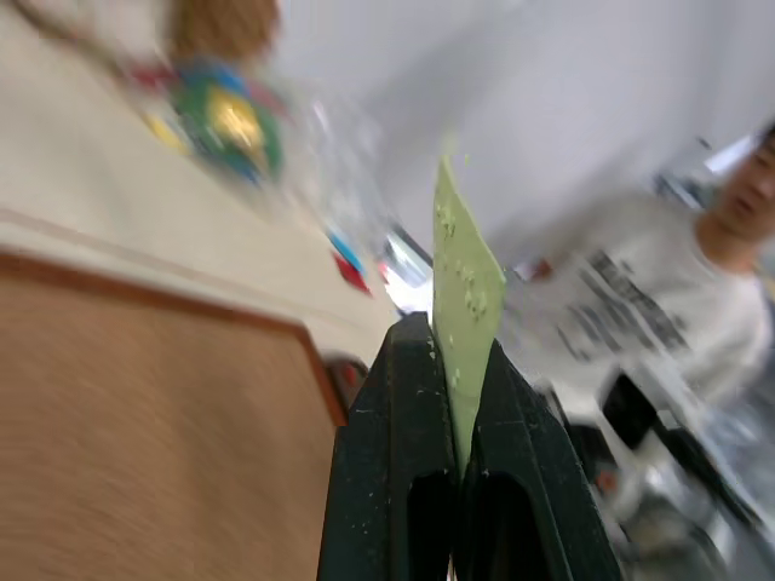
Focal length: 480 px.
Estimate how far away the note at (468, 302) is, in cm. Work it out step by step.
Physical span ≈ 3.4 cm
Endpoints: (465, 465), (470, 214)
Span in pixels = √((470 - 465)² + (465 - 214)²) = 251 px
Depth = focal length × physical span / span in pixels = 480 × 3.4 / 251 = 6.5 cm
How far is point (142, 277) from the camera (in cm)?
29.2
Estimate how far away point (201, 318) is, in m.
0.32
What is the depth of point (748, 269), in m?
0.94
